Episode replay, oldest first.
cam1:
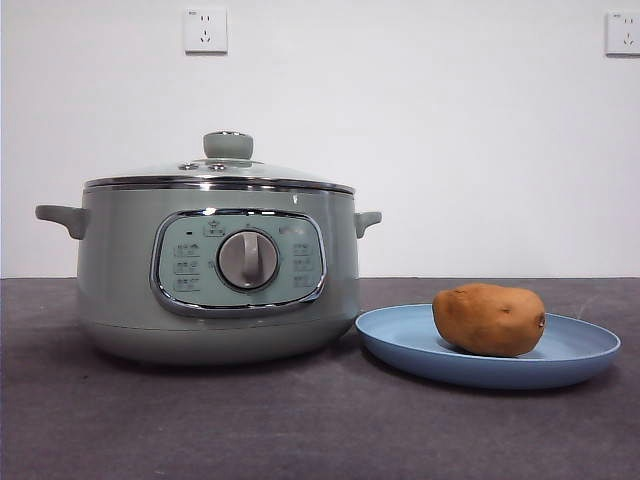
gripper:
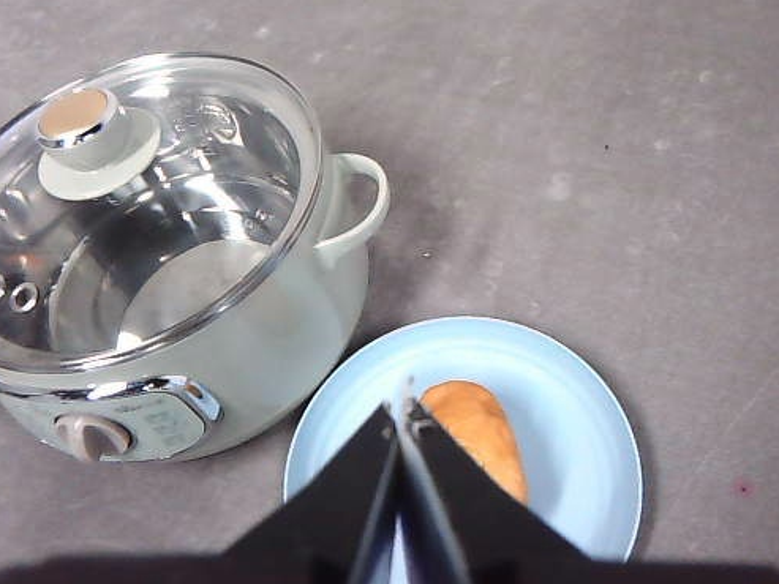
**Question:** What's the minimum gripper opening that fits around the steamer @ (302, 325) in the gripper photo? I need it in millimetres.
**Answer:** 235 millimeters

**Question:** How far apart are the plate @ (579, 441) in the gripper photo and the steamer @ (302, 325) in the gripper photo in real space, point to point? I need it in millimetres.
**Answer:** 177 millimeters

